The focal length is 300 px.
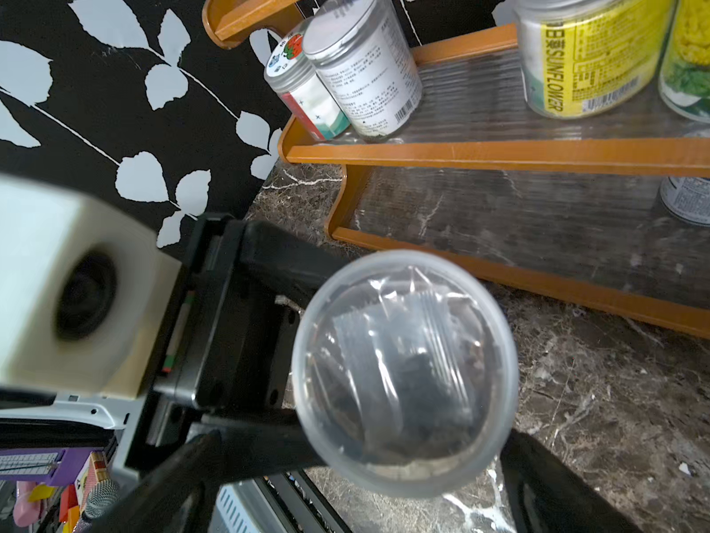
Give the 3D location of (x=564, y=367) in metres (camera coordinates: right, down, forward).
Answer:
(0.205, 0.093, 0.288)

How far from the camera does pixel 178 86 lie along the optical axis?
0.628 m

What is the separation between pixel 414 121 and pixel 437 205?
0.507 ft

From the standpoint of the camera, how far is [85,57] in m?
0.531

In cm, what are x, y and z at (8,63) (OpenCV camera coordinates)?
(-54.0, -29.4, 47.8)

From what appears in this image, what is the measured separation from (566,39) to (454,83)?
5.34 inches

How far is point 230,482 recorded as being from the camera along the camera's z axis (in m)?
0.099

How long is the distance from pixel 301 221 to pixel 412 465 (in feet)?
1.815

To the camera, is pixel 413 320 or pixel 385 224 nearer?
pixel 413 320

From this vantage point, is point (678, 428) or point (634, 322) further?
point (634, 322)

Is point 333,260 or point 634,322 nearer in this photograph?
point 333,260

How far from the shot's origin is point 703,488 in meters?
0.215

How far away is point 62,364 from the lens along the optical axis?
0.061 metres

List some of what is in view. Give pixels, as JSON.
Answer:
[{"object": "clear cup", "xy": [401, 373]}]

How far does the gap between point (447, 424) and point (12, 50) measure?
769 mm

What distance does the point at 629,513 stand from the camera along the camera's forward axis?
0.754 ft

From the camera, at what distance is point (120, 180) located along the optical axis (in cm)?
60.5

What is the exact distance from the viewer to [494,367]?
0.085 metres
